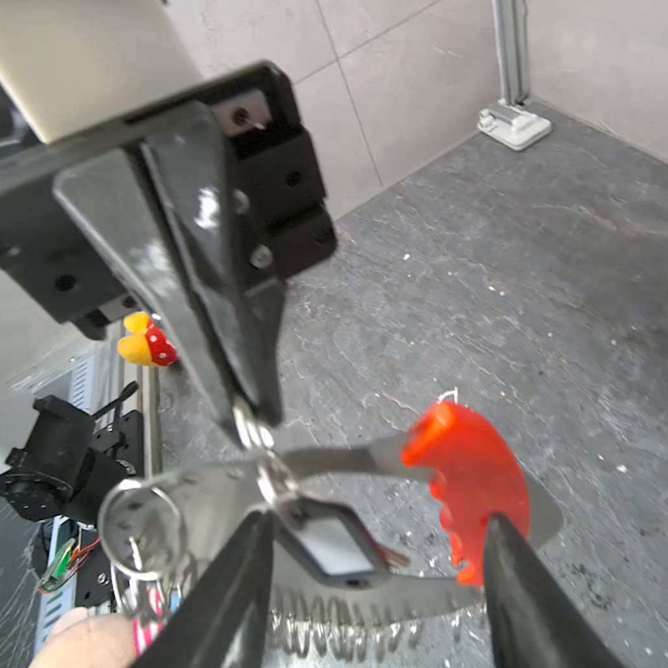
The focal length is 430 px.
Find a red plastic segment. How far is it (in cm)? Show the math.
Position in the image: (482, 494)
Endpoints: (442, 502), (520, 466)
Size in pixels = √((520 - 442)² + (502 - 466)²) = 86 px
Real size ≈ 2.4 cm
Depth = focal length · real size / size in pixels = 430 · 2.4 / 86 = 12.0 cm
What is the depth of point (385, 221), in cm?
65.0
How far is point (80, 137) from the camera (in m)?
0.126
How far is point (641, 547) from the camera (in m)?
0.318
